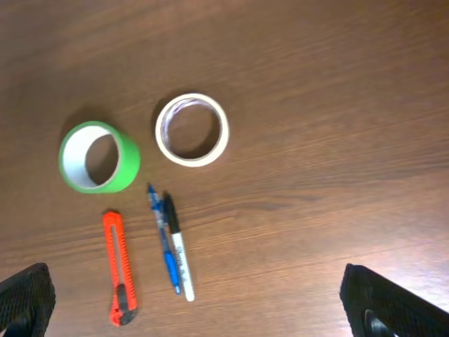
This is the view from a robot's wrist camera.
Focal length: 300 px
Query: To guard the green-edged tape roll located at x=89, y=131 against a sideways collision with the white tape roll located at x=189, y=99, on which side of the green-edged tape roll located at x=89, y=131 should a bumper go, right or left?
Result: right
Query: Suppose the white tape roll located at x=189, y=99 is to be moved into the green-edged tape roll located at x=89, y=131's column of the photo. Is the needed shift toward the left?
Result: yes
